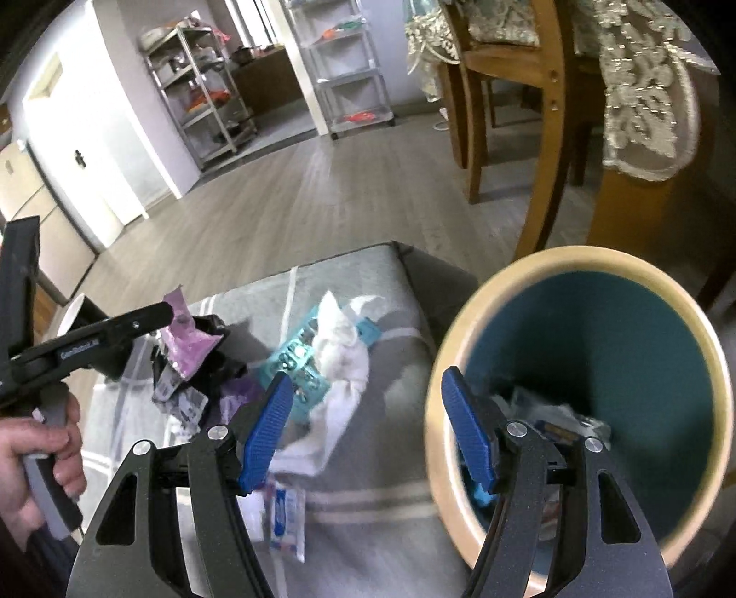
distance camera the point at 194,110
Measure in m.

It's about 1.465 meters away.

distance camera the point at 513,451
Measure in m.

It's about 0.066 meters away.

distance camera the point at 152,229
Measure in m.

It's about 1.410 meters away.

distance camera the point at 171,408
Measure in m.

It's about 0.203 meters away.

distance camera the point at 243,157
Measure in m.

It's about 1.661 meters away.

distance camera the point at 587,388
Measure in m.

It's about 0.266 meters away.

